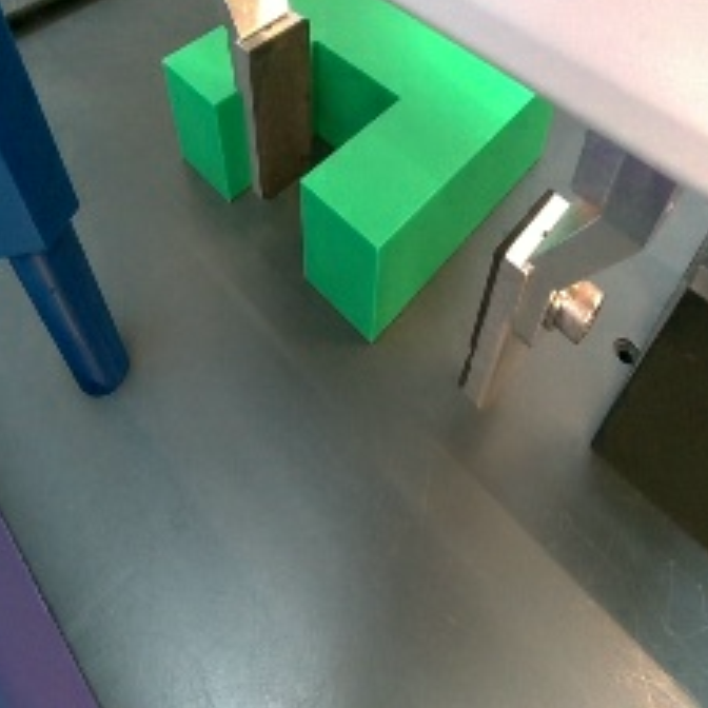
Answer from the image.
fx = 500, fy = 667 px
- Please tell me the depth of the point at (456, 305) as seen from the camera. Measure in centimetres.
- Around 16.0cm
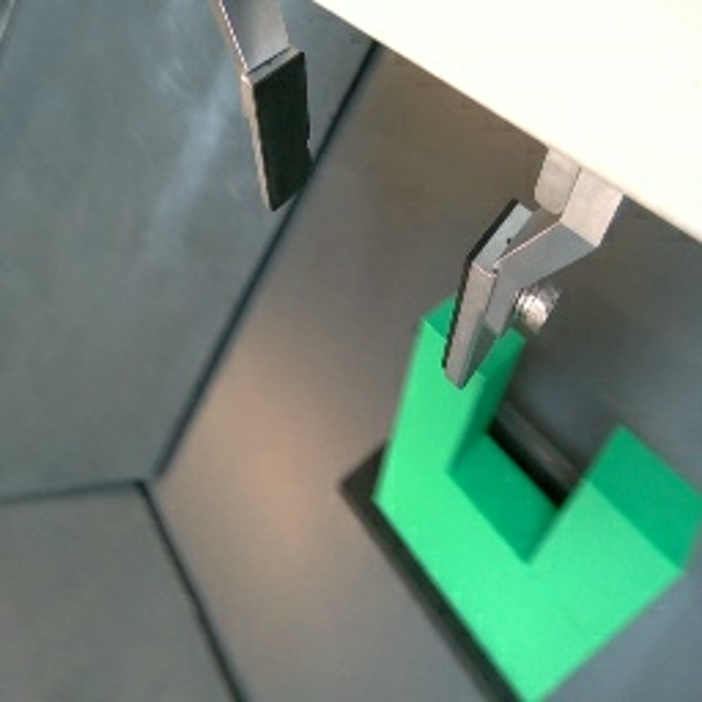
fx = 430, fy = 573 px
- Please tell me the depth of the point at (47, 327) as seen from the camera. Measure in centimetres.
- Around 32.5cm
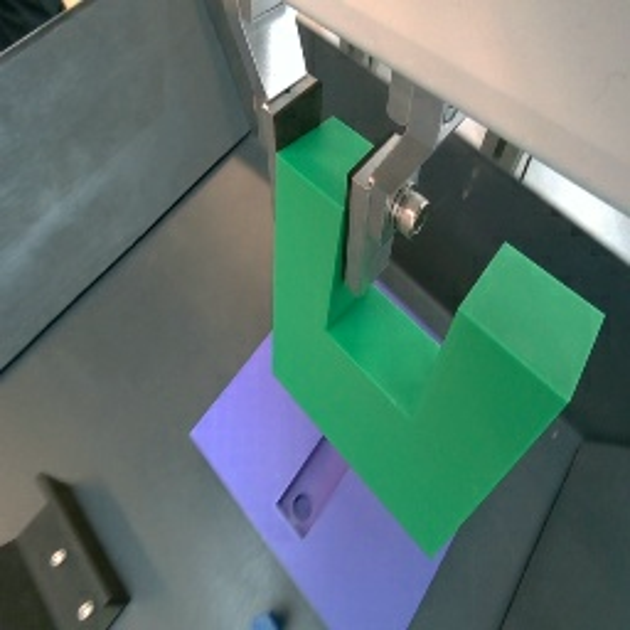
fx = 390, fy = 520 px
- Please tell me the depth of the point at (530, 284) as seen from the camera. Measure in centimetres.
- Around 10.8cm
